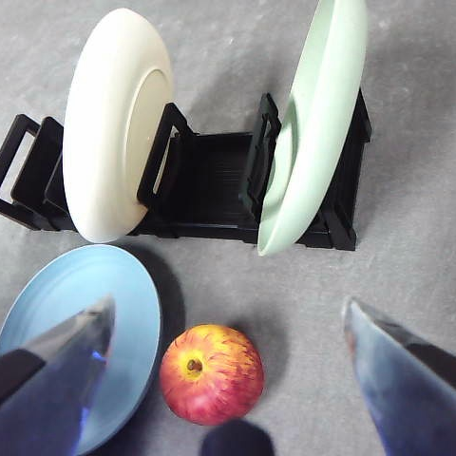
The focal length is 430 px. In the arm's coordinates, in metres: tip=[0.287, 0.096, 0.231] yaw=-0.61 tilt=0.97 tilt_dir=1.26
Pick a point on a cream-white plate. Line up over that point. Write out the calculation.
Cream-white plate: pixel (115, 123)
Going straight down, the gripper lands at: (347, 409)
Gap right in the picture: about -0.114 m
Gap up in the picture: about 0.172 m
Picture right, in the arm's axes = (cos(yaw), sin(yaw)) = (cos(-0.61), sin(-0.61)) = (0.820, -0.573)
Picture up, in the arm's axes = (-sin(yaw), cos(yaw)) = (0.573, 0.820)
Move = gap right * picture right + gap up * picture up = -0.114 * (0.820, -0.573) + 0.172 * (0.573, 0.820) = (0.005, 0.206) m
Goal = tip + move = (0.287, 0.096) + (0.005, 0.206) = (0.292, 0.302) m
Length of the move = sqrt(0.005^2 + 0.206^2) = 0.206 m
Already lined up (within 0.02 m)? 0.206 >= 0.02, so no
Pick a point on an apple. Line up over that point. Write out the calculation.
Apple: pixel (211, 373)
Going straight down, the gripper lands at: (347, 409)
Gap right in the picture: about -0.079 m
Gap up in the picture: about 0.018 m
Picture right, in the arm's axes = (cos(yaw), sin(yaw)) = (cos(-0.61), sin(-0.61)) = (0.820, -0.573)
Picture up, in the arm's axes = (-sin(yaw), cos(yaw)) = (0.573, 0.820)
Move = gap right * picture right + gap up * picture up = -0.079 * (0.820, -0.573) + 0.018 * (0.573, 0.820) = (-0.054, 0.060) m
Goal = tip + move = (0.287, 0.096) + (-0.054, 0.060) = (0.233, 0.156) m
Length of the move = sqrt((-0.054)^2 + 0.060^2) = 0.081 m
Already lined up (within 0.02 m)? 0.081 >= 0.02, so no
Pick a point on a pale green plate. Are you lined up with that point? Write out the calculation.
Pale green plate: pixel (317, 114)
Going straight down, the gripper lands at: (347, 409)
Gap right in the picture: about 0.029 m (measured in the arm's xy plane; from this camera angle, the point appears left of the landing spot)
Gap up in the picture: about 0.113 m
Picture right, in the arm's axes = (cos(yaw), sin(yaw)) = (cos(-0.61), sin(-0.61)) = (0.820, -0.573)
Picture up, in the arm's axes = (-sin(yaw), cos(yaw)) = (0.573, 0.820)
Move = gap right * picture right + gap up * picture up = 0.029 * (0.820, -0.573) + 0.113 * (0.573, 0.820) = (0.089, 0.076) m
Goal = tip + move = (0.287, 0.096) + (0.089, 0.076) = (0.376, 0.172) m
Length of the move = sqrt(0.089^2 + 0.076^2) = 0.117 m
Lined up (within 0.02 m)? 0.117 >= 0.02, so no
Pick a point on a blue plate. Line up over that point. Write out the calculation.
Blue plate: pixel (130, 318)
Going straight down, the gripper lands at: (347, 409)
Gap right in the picture: about -0.193 m
Gap up in the picture: about 0.089 m
Picture right, in the arm's axes = (cos(yaw), sin(yaw)) = (cos(-0.61), sin(-0.61)) = (0.820, -0.573)
Picture up, in the arm's axes = (-sin(yaw), cos(yaw)) = (0.573, 0.820)
Move = gap right * picture right + gap up * picture up = -0.193 * (0.820, -0.573) + 0.089 * (0.573, 0.820) = (-0.107, 0.184) m
Goal = tip + move = (0.287, 0.096) + (-0.107, 0.184) = (0.180, 0.280) m
Length of the move = sqrt((-0.107)^2 + 0.184^2) = 0.213 m
Already lined up (within 0.02 m)? 0.213 >= 0.02, so no
